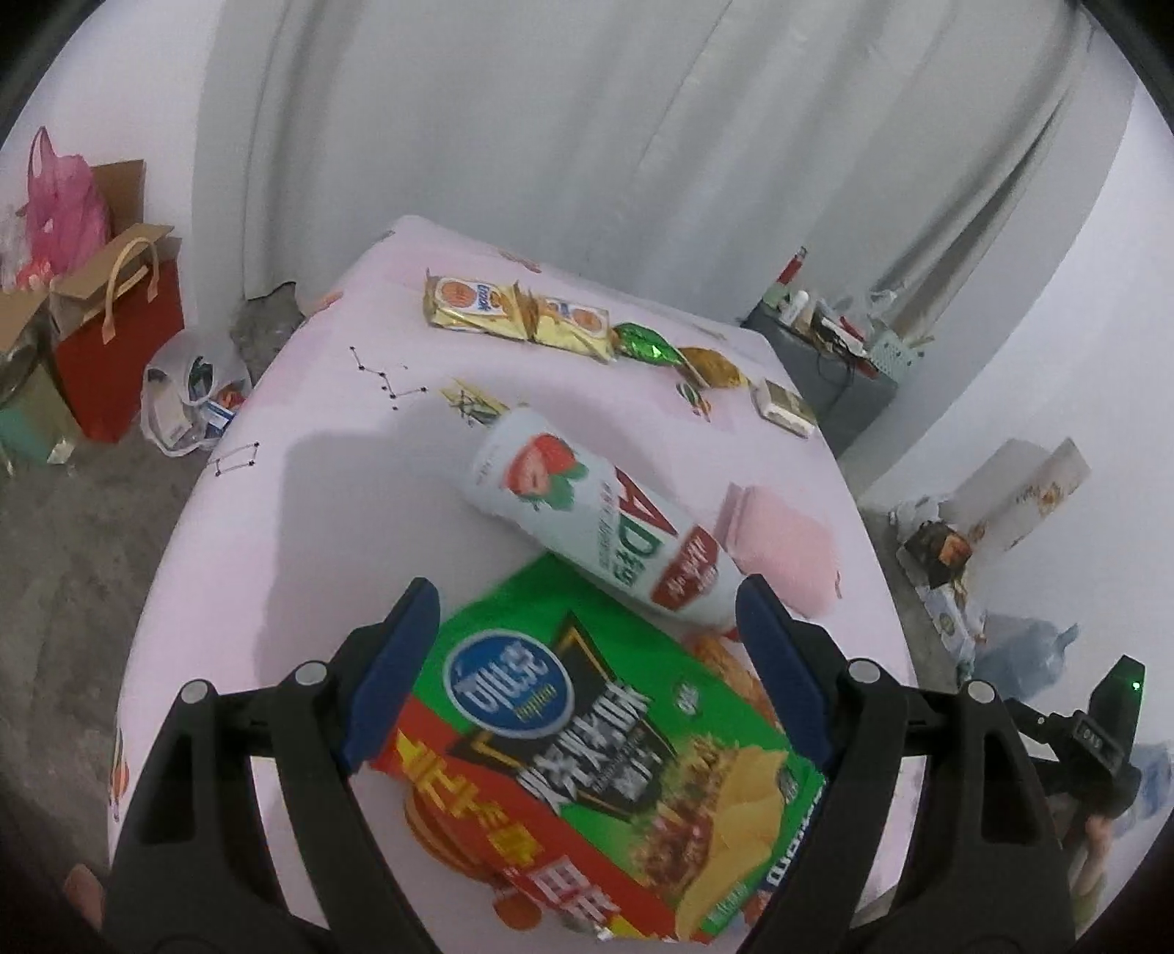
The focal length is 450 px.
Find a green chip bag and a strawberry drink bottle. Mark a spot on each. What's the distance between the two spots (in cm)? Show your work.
Green chip bag: pixel (587, 748), depth ~ 16.1 cm
Strawberry drink bottle: pixel (594, 514), depth ~ 23.5 cm
Gap in the image plane ~ 9.1 cm
Depth gap = 23.5 - 16.1 = 7.4 cm
Total distance = sqrt(gap in the image plane**2 + depth gap**2) = sqrt(9.1**2 + 7.4**2) = 11.7 cm
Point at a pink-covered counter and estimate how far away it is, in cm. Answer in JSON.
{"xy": [310, 470], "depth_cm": 23.8}
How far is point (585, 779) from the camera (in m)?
0.147
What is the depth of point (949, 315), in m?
1.087
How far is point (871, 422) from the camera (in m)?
1.275
